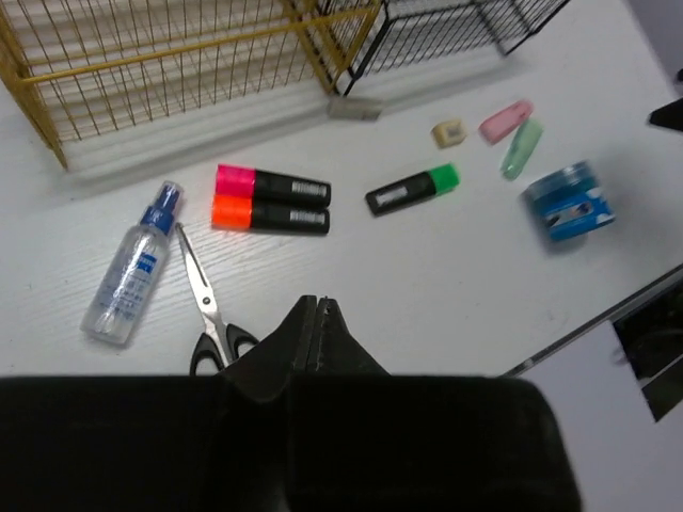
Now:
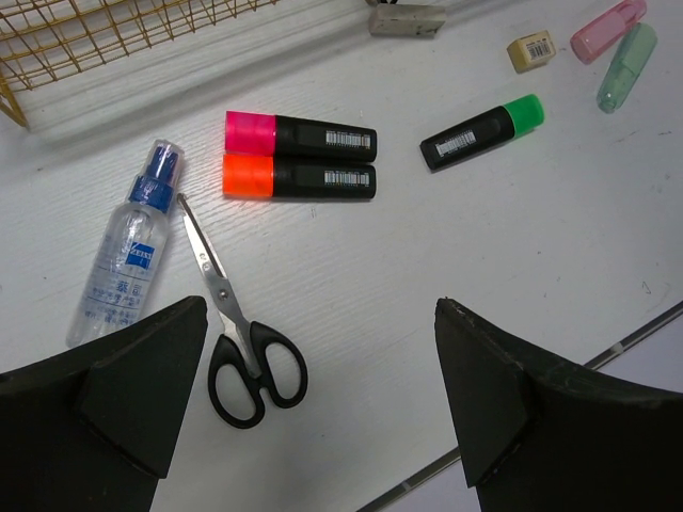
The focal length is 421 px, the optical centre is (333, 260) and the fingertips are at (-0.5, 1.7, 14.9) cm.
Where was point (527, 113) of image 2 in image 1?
[446, 177]
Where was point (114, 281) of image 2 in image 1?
[124, 280]
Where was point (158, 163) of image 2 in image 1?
[165, 197]
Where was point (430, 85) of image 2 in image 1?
[373, 154]
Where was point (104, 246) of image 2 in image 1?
[117, 257]
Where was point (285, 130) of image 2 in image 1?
[261, 180]
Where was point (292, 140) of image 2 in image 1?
[267, 187]
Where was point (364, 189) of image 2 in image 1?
[320, 226]
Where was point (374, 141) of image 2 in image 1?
[328, 191]
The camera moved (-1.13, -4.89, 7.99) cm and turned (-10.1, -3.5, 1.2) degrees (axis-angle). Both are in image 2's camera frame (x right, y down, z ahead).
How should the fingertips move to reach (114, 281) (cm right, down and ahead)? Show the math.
Match in image 1: (124, 280)
Lens distortion: small
Corrected for the turn = (124, 280) rotated by (10.1, 3.5, -1.2) degrees = (154, 210)
Parallax in y = 210 − 281 = -71 px
Pixels from centre = 210 − 260 = -50 px
Depth = (focal length × move down − pixels from centre × move ahead) ÷ parallax = (421 × (-4.89) − (-50) × 7.99) ÷ (-71) = (-2058.69 − (-399.5)) ÷ (-71) = -1659.19 ÷ (-71) = 23.4 cm
Right of the camera = (x − centre x) × depth ÷ focal length = (114 − 333) × 23.4 ÷ 421 = -12.2 cm
Down from the camera = (y − centre y) × depth ÷ focal length = (281 − 260) × 23.4 ÷ 421 = 1.2 cm
From the fingertips = (right, down, depth) − fingertips = (-12.2, 1.2, 23.4) − (-0.5, 1.7, 14.9) = (-11.7, -0.5, 8.5) cm
Between the fingers? no
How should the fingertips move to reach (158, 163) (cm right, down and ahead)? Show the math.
Match in image 1: (165, 197)
Lens distortion: small
Corrected for the turn = (165, 197) rotated by (10.1, 3.5, -1.2) degrees = (186, 124)
Parallax in y = 124 − 163 = -39 px
Pixels from centre = 124 − 260 = -136 px
Depth = (focal length × move down − pixels from centre × move ahead) ÷ parallax = (421 × (-4.89) − (-136) × 7.99) ÷ (-39) = (-2058.69 − (-1086.64)) ÷ (-39) = -972.05 ÷ (-39) = 24.9 cm
Right of the camera = (x − centre x) × depth ÷ focal length = (158 − 333) × 24.9 ÷ 421 = -10.4 cm
Down from the camera = (y − centre y) × depth ÷ focal length = (163 − 260) × 24.9 ÷ 421 = -5.7 cm
From the fingertips = (right, down, depth) − fingertips = (-10.4, -5.7, 24.9) − (-0.5, 1.7, 14.9) = (-9.9, -7.4, 10.0) cm
Between the fingers? no
